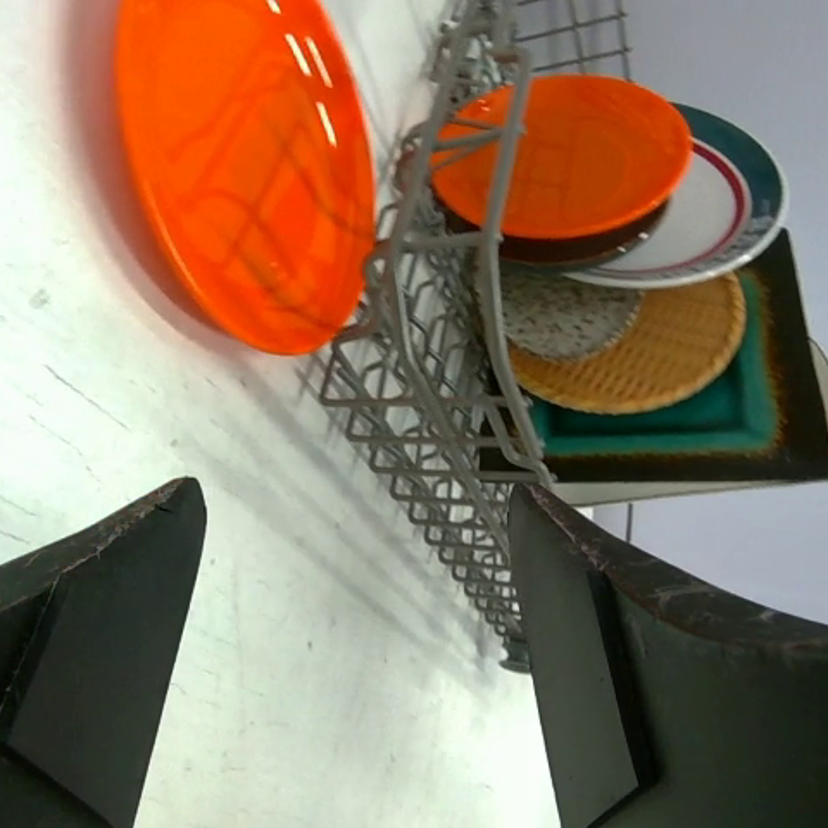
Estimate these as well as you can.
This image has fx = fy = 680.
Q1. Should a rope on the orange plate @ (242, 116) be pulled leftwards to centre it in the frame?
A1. no

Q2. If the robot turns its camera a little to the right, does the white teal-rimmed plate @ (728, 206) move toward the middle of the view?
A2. yes

